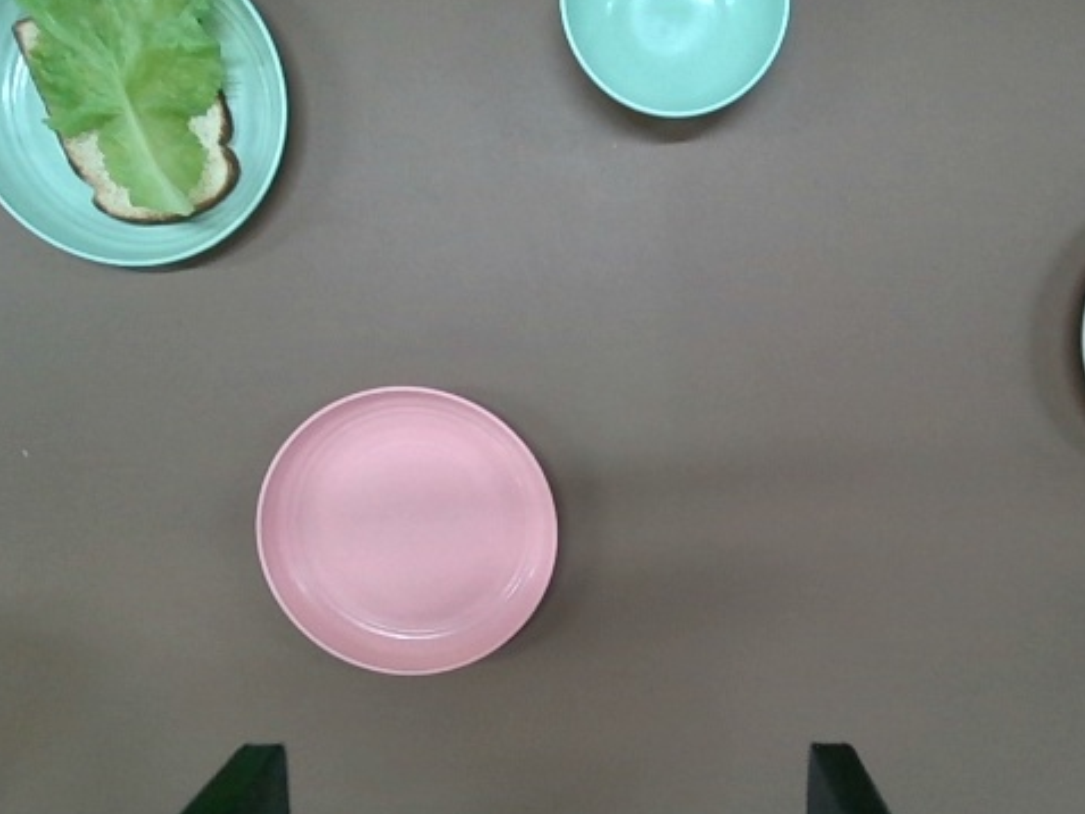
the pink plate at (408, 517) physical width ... 197 millimetres.
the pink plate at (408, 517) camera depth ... 603 millimetres.
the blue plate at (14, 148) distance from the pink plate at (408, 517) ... 339 millimetres.
